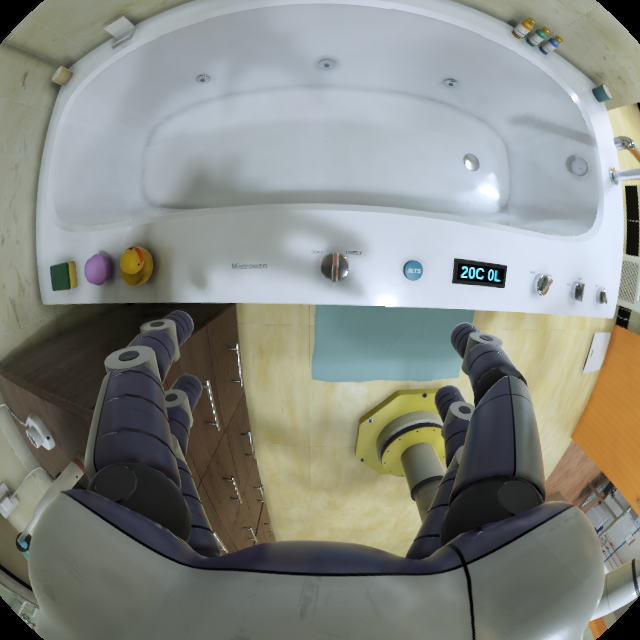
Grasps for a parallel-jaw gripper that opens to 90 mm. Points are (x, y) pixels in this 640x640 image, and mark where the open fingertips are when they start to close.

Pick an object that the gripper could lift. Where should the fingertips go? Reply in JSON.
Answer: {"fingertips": [[64, 259], [68, 292]]}

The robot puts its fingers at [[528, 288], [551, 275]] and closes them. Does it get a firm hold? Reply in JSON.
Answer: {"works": true}

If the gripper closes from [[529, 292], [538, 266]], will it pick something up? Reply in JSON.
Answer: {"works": false, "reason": "slips"}

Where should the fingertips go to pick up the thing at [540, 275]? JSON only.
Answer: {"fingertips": [[533, 296], [543, 271]]}

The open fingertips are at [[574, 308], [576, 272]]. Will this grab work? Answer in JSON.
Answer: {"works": true}

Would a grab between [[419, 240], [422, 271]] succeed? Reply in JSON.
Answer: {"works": false, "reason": "finger_hits_object"}

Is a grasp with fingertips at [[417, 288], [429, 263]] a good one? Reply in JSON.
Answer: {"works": false, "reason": "slips"}

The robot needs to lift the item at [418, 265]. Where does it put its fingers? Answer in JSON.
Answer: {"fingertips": [[408, 286], [417, 253]]}

